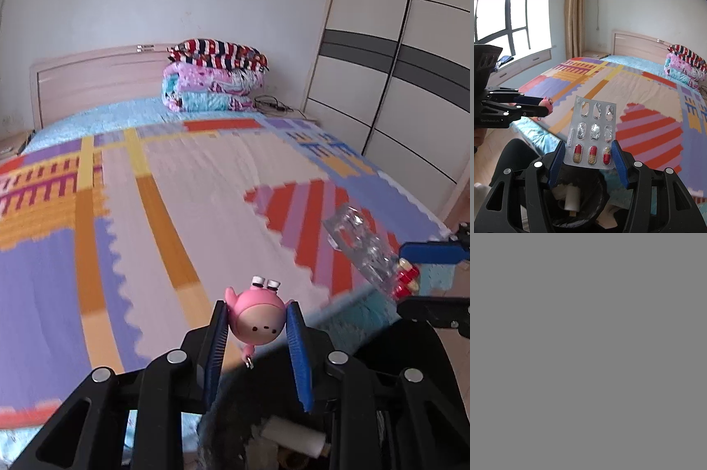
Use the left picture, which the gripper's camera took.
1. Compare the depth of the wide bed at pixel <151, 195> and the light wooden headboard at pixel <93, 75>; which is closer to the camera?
wide bed
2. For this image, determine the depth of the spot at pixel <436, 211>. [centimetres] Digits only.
136.1
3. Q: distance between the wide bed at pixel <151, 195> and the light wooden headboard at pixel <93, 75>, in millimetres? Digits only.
1785
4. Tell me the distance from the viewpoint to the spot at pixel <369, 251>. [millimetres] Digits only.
152
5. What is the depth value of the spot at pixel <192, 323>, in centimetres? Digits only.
19.2
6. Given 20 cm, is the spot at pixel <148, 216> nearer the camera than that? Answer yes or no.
no
